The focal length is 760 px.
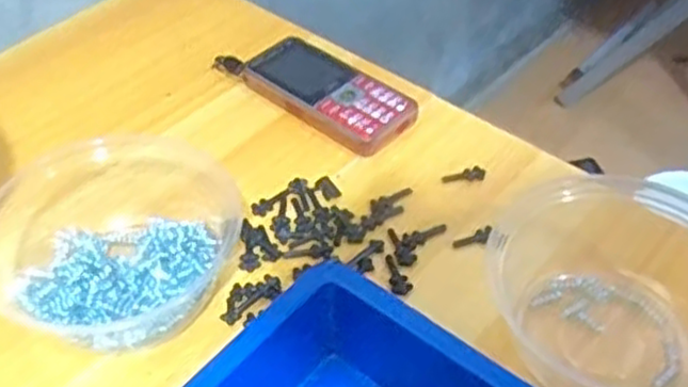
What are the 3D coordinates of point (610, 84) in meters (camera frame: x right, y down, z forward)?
(0.480, -0.196, 1.372)

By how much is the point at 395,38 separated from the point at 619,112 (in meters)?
0.486

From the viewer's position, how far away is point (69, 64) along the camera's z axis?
1.918 feet

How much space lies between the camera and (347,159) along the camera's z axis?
0.515m

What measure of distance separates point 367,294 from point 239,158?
204mm

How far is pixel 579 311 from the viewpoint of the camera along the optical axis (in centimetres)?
42.2

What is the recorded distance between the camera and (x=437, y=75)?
3.990 feet

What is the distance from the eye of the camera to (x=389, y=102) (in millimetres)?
529

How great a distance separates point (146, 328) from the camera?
0.390m

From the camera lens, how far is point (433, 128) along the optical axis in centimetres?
53.4

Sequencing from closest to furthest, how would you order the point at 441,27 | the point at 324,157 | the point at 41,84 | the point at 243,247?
1. the point at 243,247
2. the point at 324,157
3. the point at 41,84
4. the point at 441,27

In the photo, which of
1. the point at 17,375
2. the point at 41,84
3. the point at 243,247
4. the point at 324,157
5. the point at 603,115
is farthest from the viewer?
the point at 603,115

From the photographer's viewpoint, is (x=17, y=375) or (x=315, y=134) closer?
(x=17, y=375)

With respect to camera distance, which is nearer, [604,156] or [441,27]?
[441,27]

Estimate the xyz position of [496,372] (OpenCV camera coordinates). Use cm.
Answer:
(6.7, 7.8, 33.1)

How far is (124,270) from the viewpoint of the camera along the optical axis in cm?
42.6

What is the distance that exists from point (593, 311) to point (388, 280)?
115mm

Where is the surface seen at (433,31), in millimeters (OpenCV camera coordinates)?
(136, -246, 1154)

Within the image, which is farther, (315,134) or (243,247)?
(315,134)

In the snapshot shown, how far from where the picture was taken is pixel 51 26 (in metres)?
0.615

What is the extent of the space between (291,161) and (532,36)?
1.051 metres

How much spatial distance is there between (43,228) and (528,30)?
1.141 metres

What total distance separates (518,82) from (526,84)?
1.7 centimetres
